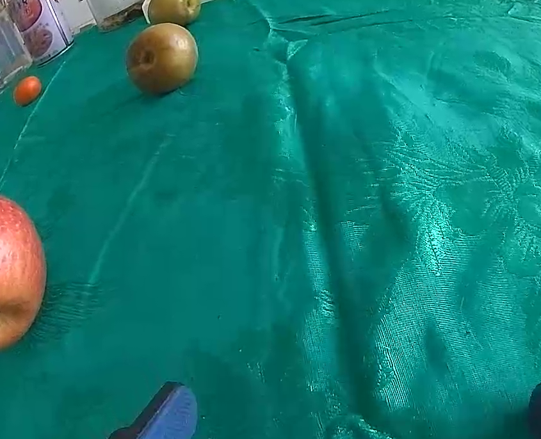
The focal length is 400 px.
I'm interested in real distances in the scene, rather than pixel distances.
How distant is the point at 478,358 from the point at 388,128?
114 mm

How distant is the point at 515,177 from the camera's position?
14.0 cm

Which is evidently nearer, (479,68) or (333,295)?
(333,295)

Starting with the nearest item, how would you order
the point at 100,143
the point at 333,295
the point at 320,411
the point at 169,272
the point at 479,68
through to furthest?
1. the point at 320,411
2. the point at 333,295
3. the point at 169,272
4. the point at 479,68
5. the point at 100,143

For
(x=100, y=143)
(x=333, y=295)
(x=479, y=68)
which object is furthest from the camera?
(x=100, y=143)

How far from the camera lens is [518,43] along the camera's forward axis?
0.691 ft

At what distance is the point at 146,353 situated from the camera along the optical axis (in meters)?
0.135

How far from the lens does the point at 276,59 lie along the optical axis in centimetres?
24.7

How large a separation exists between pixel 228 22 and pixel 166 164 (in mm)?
188

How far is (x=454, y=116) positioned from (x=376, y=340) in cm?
11.9

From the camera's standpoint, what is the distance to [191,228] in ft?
0.546

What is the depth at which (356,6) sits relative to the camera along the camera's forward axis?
0.285 meters

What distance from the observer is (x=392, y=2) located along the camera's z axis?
0.923ft

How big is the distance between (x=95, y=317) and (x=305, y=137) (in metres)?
0.124

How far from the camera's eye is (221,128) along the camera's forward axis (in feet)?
0.683

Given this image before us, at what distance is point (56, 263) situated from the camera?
0.181 metres

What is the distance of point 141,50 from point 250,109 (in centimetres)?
9.4

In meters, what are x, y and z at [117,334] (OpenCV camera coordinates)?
(-0.062, 0.042, 0.143)

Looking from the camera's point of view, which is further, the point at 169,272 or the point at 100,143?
the point at 100,143

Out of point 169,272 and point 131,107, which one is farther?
point 131,107

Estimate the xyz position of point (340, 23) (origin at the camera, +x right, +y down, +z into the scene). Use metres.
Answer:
(0.044, -0.147, 0.266)

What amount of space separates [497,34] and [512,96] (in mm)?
87

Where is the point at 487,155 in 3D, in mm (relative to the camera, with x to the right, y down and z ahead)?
(92, -30, 151)
